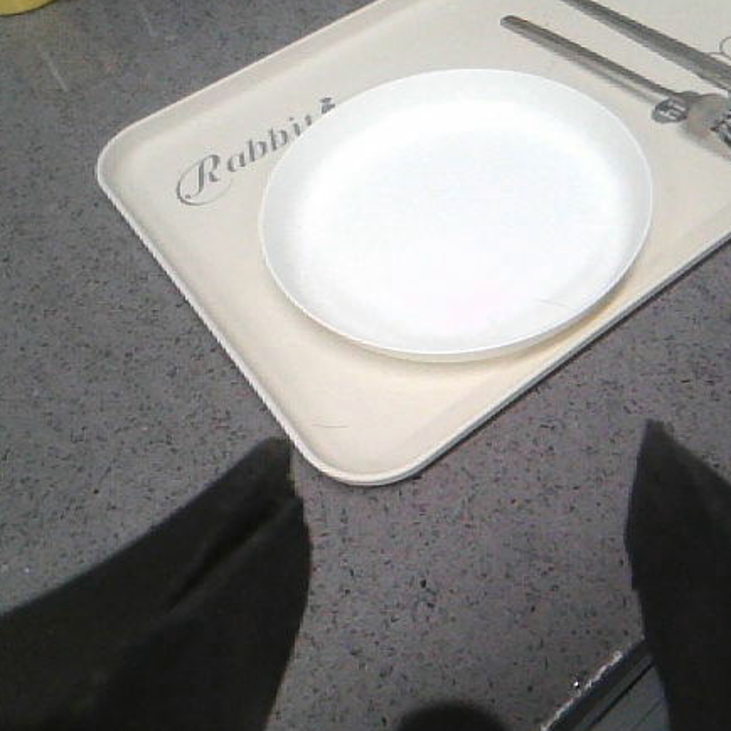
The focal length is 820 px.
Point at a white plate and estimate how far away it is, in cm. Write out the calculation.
Position in the image: (460, 211)
Edges: (261, 214), (650, 214)
Apparent span = 650 − 261 = 389 px
Physical span ≈ 18.1 cm
Depth = focal length × physical span / apparent span = 820 × 18.1 / 389 = 38.2 cm
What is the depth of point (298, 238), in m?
0.40
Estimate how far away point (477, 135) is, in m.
0.43
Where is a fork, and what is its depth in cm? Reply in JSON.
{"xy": [711, 115], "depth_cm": 41.1}
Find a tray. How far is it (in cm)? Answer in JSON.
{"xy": [369, 415], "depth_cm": 33.9}
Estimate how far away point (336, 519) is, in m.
0.32
